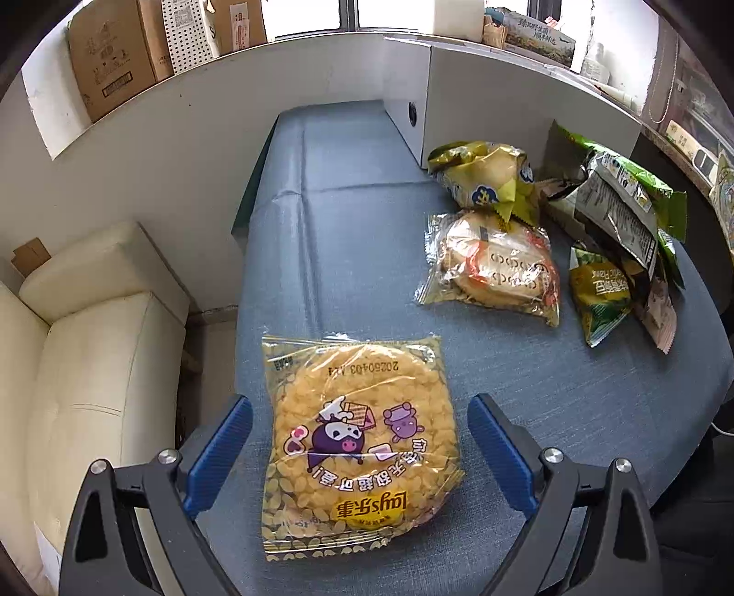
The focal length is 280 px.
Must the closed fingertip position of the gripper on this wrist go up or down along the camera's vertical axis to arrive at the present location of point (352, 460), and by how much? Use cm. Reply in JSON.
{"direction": "down", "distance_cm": 1.8}

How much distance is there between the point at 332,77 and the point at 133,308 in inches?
24.62

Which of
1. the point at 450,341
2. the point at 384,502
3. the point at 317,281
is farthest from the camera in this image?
the point at 317,281

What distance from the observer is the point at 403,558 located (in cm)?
8.9

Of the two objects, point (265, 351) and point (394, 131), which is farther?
point (394, 131)

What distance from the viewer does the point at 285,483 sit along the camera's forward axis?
90mm

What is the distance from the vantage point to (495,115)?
0.583 ft

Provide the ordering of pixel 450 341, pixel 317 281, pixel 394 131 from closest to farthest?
pixel 450 341 → pixel 317 281 → pixel 394 131

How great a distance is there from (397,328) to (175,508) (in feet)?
0.420

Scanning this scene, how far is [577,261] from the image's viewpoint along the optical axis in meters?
0.137

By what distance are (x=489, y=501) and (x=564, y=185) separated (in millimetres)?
254

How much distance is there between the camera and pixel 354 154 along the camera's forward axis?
0.250 metres

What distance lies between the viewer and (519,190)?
15.8 cm

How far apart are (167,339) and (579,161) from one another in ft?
2.770

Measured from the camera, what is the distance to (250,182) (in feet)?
1.531

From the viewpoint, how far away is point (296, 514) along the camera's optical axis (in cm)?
8.5

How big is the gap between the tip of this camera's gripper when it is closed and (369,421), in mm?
28

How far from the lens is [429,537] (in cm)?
9.4

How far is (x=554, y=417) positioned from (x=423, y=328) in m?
0.089

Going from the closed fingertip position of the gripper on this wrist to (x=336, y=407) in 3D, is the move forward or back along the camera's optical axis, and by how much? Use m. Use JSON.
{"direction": "back", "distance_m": 0.025}

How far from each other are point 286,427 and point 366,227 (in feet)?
0.464

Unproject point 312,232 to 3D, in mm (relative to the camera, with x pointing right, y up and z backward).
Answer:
(-35, 59, -188)

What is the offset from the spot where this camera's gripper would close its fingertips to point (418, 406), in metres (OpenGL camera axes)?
(0.023, -0.001, 0.022)

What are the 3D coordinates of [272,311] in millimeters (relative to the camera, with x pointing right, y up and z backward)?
(-51, 3, -156)

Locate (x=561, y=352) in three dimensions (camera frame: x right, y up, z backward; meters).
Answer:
(0.118, -0.021, -0.136)

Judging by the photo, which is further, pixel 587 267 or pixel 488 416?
pixel 587 267

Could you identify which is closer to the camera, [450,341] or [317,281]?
[450,341]
